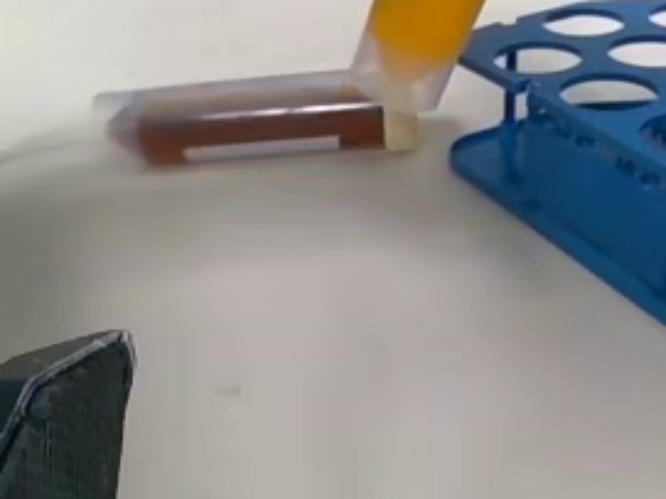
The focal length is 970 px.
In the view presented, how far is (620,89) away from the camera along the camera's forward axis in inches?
12.66

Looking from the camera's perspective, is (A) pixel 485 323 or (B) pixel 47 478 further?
(A) pixel 485 323

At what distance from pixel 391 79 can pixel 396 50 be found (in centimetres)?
1.1

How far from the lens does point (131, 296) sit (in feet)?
0.894

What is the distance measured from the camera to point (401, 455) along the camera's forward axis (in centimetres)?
20.9

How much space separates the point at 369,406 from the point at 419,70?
0.385 ft

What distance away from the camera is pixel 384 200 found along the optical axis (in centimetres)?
31.2

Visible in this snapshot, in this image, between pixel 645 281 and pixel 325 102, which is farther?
pixel 325 102

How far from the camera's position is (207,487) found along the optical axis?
205mm

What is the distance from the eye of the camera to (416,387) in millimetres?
230

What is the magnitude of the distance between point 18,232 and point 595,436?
19.4cm

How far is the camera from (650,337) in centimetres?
24.0

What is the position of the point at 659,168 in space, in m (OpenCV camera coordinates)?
(0.079, -0.019, 0.235)

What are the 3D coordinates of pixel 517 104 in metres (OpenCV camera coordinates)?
(0.063, -0.049, 0.337)

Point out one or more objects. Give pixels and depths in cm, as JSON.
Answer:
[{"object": "dark red test tube", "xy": [254, 131], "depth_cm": 34.2}]

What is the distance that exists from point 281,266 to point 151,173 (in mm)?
85

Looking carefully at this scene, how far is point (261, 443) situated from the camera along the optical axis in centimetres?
21.5

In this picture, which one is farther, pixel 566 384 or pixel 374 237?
pixel 374 237
